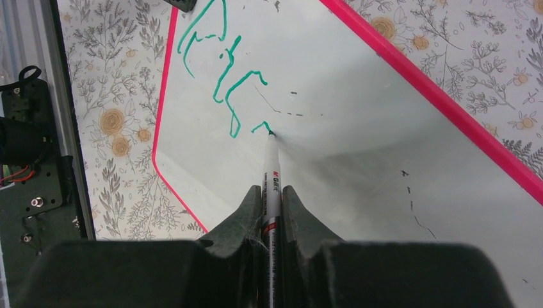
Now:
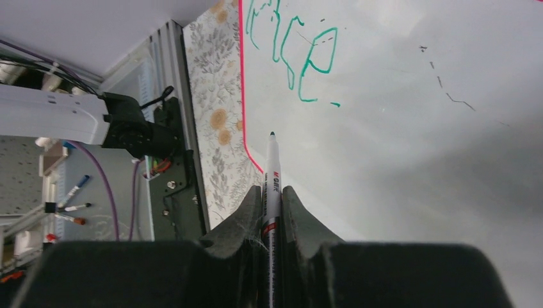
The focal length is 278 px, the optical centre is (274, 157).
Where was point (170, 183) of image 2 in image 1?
[34, 200]
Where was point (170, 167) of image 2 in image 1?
[33, 177]
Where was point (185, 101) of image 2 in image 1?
[58, 86]
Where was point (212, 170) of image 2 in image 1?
[102, 186]
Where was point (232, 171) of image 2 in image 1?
[131, 190]
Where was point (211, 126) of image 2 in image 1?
[101, 129]
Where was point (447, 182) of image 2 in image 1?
hidden
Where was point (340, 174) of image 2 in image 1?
hidden
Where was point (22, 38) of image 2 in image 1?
out of view
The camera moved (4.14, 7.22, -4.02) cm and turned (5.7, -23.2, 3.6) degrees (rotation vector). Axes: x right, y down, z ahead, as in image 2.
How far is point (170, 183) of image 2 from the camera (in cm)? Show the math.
In image 1: (34, 200)
Lens distortion: small
With the camera's turn undone = (34, 200) rotated by (-5.7, 23.2, -3.6) degrees = (186, 226)
Parallax in y = 226 - 183 = 43 px
Pixels from centre = 226 - 157 = 69 px
Depth = (focal length · move down - pixels from centre · move ahead) / parallax = (278 · 7.22 - 69 · (-4.02)) / 43 = (2007.16 - (-277.38)) / 43 = 2284.54 / 43 = 53.1 cm
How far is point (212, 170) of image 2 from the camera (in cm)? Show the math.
In image 1: (102, 186)
Lens distortion: small
With the camera's turn undone = (102, 186) rotated by (-5.7, 23.2, -3.6) degrees = (233, 215)
Parallax in y = 215 - 170 = 45 px
Pixels from centre = 215 - 157 = 58 px
Depth = (focal length · move down - pixels from centre · move ahead) / parallax = (278 · 7.22 - 58 · (-4.02)) / 45 = (2007.16 - (-233.16)) / 45 = 2240.32 / 45 = 49.8 cm
